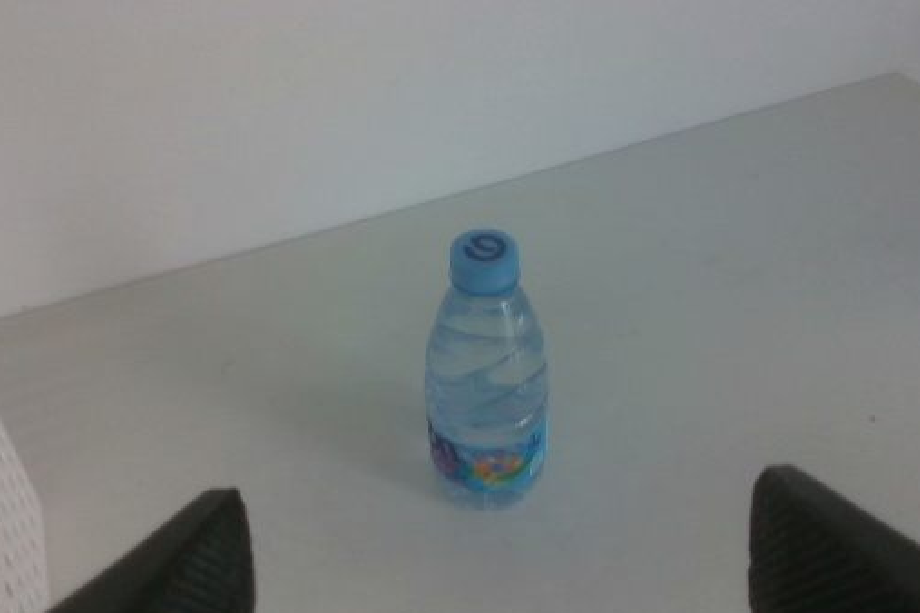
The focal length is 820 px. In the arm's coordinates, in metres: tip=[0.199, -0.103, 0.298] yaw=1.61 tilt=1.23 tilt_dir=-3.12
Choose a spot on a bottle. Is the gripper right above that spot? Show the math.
Bottle: pixel (490, 370)
Going straight down, the gripper lands: below the picture
Offset right in the picture ≈ 0.004 m
Offset up in the picture ≈ 0.222 m
Picture right, in the arm's axes = (cos(yaw), sin(yaw)) = (cos(1.61), sin(1.61)) = (-0.039, 0.999)
Picture up, in the arm's axes = (-sin(yaw), cos(yaw)) = (-0.999, -0.039)
Move = offset right × picture right + offset up × picture up = 0.004 × (-0.039, 0.999) + 0.222 × (-0.999, -0.039) = (-0.222, -0.005) m
New position = tip + move = (0.199, -0.103) + (-0.222, -0.005) = (-0.023, -0.108) m
Length of the move = √((-0.222)² + (-0.005)²) = 0.222 m
Lined up (within 0.02 m)? 0.222 ≥ 0.02, so no
